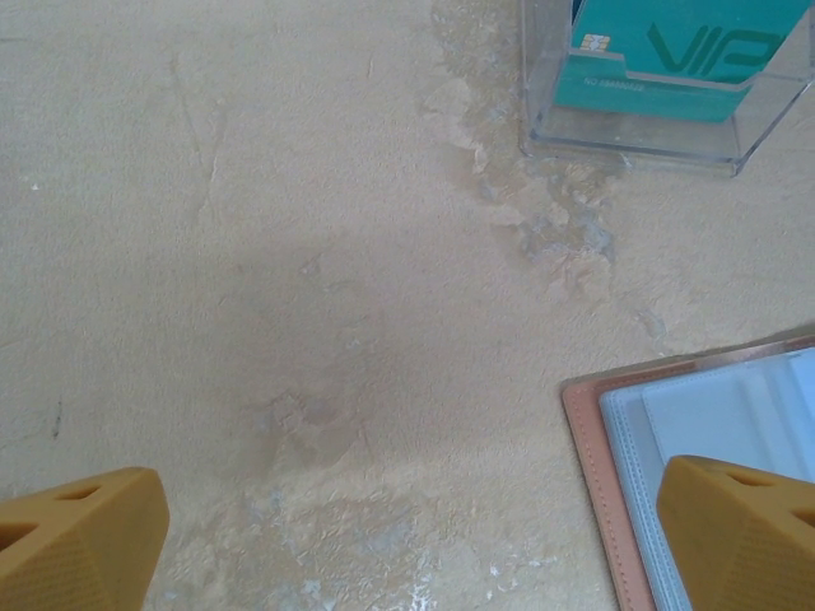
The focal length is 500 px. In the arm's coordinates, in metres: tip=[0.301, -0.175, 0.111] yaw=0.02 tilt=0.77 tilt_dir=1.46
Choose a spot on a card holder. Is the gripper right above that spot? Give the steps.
Card holder: pixel (745, 414)
Spot straight below the gripper: (374, 470)
Offset right in the image ≈ 0.141 m
Offset up in the image ≈ 0.021 m
Image right, in the arm's axes = (cos(yaw), sin(yaw)) = (cos(0.02), sin(0.02)) = (1.000, 0.020)
Image up, in the arm's axes = (-sin(yaw), cos(yaw)) = (-0.020, 1.000)
Move = offset right · image right + offset up · image up = 0.141 · (1.000, 0.020) + 0.021 · (-0.020, 1.000) = (0.141, 0.024) m
Goal = tip + move = (0.301, -0.175) + (0.141, 0.024) = (0.442, -0.151) m
Distance to move = √(0.141² + 0.024²) = 0.143 m
Lined up (within 0.02 m)? 0.143 ≥ 0.02, so no
